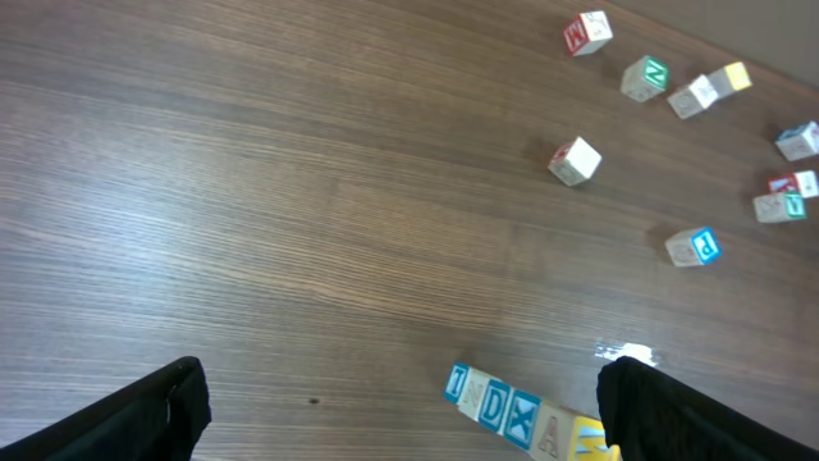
After rotating the image 180 degrees, would the white cube seen at (576, 160) be shown higher than the wooden letter cube seen at (586, 33)?
yes
Is 'go left' good advice for getting the gripper to the wooden letter cube seen at (586, 33), judging by the camera view?
no
Suppose the white cube seen at (576, 160) gets flicked horizontally so it crosses the whole picture before leaving. Does it go left or right?
left
Swiping the white cube seen at (576, 160) toward the gripper: left or right, from the camera's view?
left
